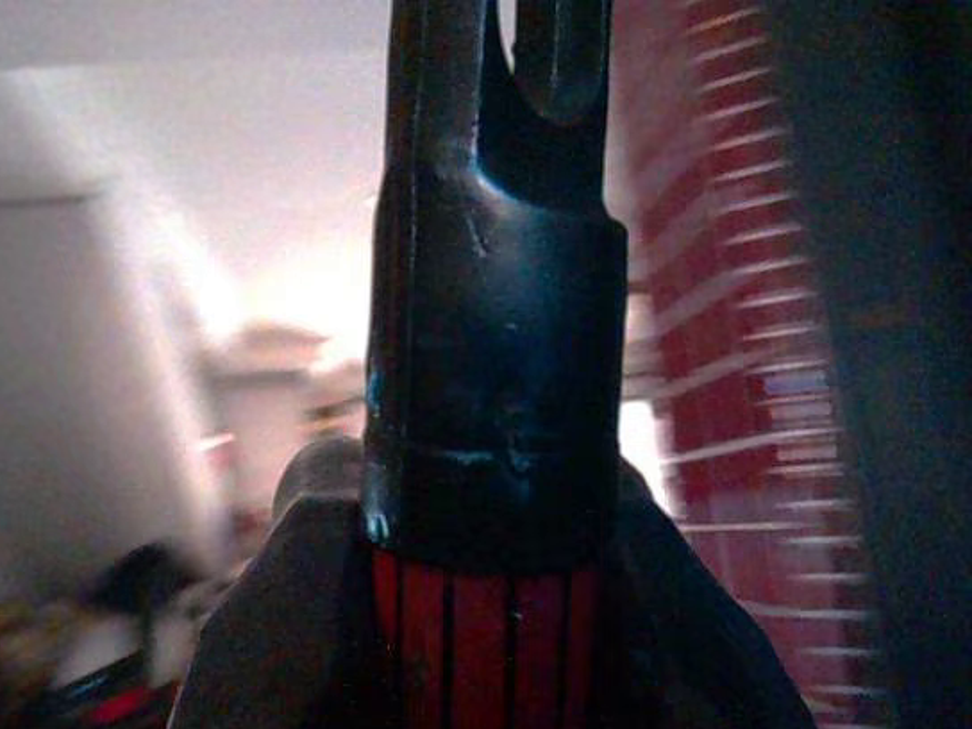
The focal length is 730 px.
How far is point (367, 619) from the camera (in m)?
0.062
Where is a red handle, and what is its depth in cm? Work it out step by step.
Location: (490, 651)
Opposite edges: (402, 703), (588, 703)
Apparent size = 588 - 402 = 186 px
Actual size ≈ 1.6 cm
Depth = focal length * actual size / apparent size = 730 * 1.6 / 186 = 6.3 cm
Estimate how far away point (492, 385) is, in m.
0.058
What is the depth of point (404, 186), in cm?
6.0
